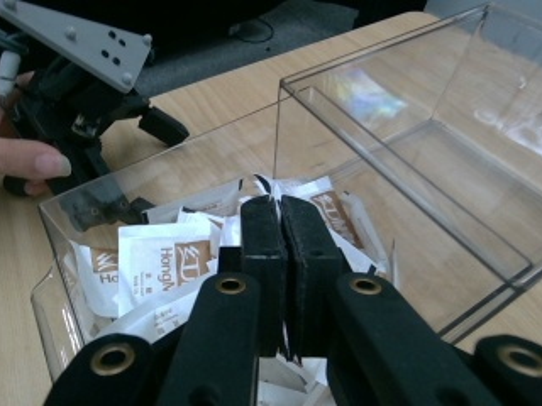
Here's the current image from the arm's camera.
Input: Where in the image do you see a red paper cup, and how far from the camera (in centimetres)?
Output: I don't see any red paper cup in this image.
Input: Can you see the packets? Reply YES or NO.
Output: YES
